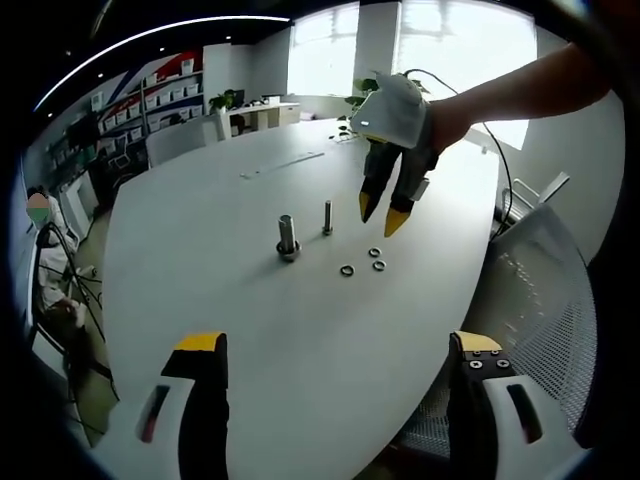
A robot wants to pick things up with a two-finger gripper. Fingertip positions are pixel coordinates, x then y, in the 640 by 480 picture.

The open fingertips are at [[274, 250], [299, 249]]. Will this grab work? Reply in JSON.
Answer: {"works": false, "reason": "misses"}

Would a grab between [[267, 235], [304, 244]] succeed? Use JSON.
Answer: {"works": true}

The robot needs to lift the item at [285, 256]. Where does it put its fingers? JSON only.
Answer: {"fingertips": [[275, 237], [299, 236]]}

